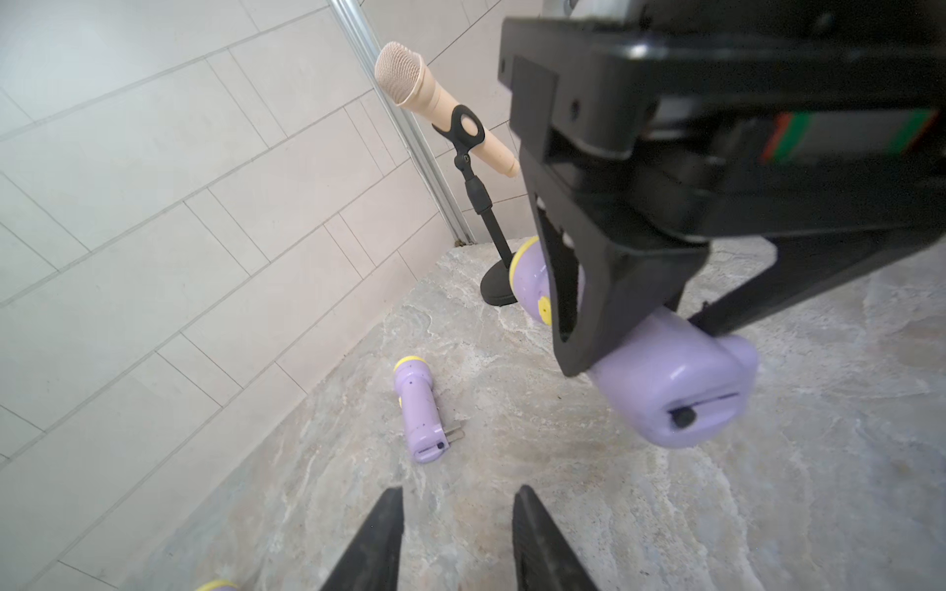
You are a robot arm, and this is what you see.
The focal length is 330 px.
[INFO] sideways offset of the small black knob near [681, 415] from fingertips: 6.8 cm right.
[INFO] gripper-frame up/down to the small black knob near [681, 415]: 1.5 cm up.
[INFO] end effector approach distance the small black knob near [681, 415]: 1.5 cm.
